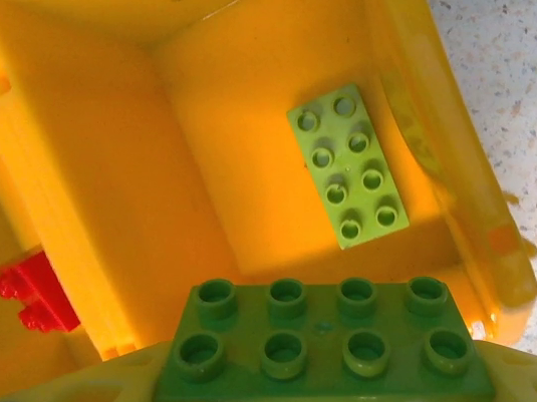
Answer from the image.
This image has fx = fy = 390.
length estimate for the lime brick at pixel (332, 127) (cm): 6.3
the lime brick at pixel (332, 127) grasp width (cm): 3.1
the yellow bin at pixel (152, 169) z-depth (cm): 15.1
